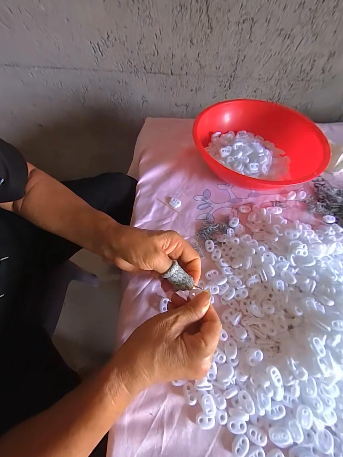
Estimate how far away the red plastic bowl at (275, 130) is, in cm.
41.7
